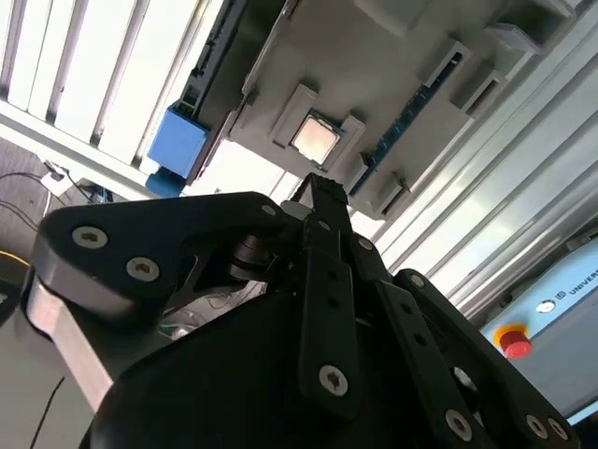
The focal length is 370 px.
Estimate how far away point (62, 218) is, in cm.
7.5
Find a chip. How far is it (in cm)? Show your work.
Position in the image: (316, 138)
Endpoints: (304, 155), (325, 124)
Size in the image = √((325 - 304)² + (155 - 124)²) = 37 px
Actual size ≈ 3.2 cm
Depth = focal length · actual size / size in the image = 370 · 3.2 / 37 = 32.0 cm
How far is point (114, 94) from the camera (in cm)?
31.5
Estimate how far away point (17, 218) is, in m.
1.373
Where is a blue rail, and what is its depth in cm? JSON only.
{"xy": [177, 140], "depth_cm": 16.7}
